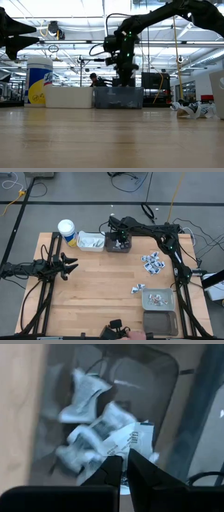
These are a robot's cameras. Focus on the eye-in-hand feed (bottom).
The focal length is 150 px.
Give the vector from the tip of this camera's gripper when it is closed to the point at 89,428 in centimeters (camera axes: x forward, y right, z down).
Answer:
(3.9, -3.0, -1.8)

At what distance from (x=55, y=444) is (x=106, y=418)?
7.0 cm

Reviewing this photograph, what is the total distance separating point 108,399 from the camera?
0.169m

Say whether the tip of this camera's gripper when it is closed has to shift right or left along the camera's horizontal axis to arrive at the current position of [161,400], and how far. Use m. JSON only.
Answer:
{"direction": "right", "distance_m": 0.051}

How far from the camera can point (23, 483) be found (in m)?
0.177

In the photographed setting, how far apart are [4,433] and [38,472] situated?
58 mm

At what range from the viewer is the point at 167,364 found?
16.9 cm

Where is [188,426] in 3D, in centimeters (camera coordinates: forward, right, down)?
(19.5, 9.7, -0.1)

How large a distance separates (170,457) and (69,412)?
14.3 cm

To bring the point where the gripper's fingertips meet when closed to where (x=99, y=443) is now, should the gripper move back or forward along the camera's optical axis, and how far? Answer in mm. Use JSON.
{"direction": "forward", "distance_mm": 31}

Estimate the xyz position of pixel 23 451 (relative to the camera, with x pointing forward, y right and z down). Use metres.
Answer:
(0.167, -0.101, 0.026)

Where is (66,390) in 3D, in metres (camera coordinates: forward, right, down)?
(0.159, -0.048, -0.040)

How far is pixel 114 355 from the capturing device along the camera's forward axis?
0.519ft

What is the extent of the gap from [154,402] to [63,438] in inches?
4.49

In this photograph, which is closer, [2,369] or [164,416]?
[2,369]

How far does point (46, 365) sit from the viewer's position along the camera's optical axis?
0.150 meters

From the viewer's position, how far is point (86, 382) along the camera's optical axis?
0.504ft

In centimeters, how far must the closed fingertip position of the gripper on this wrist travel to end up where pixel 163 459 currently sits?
11.3

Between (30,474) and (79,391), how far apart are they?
0.115 metres

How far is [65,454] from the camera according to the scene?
16.1 cm

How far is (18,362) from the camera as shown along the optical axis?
0.476 ft

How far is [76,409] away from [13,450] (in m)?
0.087

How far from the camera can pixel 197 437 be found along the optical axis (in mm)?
202

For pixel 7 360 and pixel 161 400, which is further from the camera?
pixel 161 400

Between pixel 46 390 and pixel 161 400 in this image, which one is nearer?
pixel 46 390
